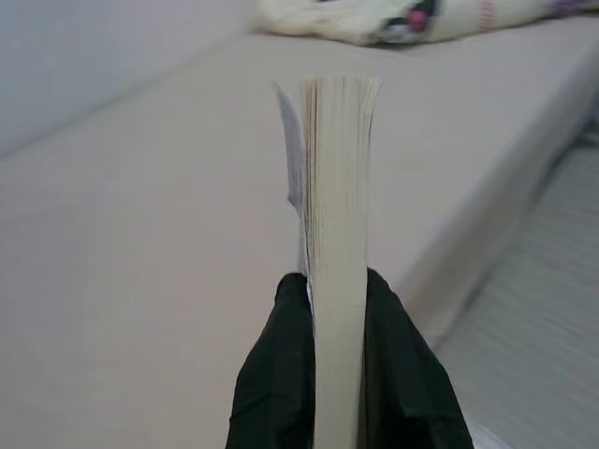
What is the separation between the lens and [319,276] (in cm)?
8.6

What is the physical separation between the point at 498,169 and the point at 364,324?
21.90 inches

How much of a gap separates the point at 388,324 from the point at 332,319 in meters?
0.012

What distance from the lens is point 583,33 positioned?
825 mm

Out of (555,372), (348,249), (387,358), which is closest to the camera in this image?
(387,358)

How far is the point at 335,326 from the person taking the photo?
0.081 metres

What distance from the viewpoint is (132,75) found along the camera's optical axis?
888 mm

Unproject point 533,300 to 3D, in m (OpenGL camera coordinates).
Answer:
(0.529, -0.178, -0.873)

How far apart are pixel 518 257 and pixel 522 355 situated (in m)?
0.252

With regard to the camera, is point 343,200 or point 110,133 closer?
point 343,200

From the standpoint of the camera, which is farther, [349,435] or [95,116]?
[95,116]

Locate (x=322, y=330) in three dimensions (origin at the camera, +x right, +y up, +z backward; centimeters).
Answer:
(0.4, -2.2, -8.0)

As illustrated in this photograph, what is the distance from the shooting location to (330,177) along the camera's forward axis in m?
0.100

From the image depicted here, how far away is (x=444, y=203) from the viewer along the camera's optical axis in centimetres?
52.1

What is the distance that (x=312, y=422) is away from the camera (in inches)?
2.54

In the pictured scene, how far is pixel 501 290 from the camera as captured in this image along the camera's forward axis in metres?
0.897

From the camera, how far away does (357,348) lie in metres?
0.081

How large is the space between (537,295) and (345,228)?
3.155 ft

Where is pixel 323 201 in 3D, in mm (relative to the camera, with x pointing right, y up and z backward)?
(5, 6, -98)

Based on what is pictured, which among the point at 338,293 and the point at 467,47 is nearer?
the point at 338,293

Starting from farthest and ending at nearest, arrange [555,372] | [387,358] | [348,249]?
[555,372] > [348,249] > [387,358]

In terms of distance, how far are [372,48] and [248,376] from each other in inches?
36.09

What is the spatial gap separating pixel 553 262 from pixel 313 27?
0.819 metres
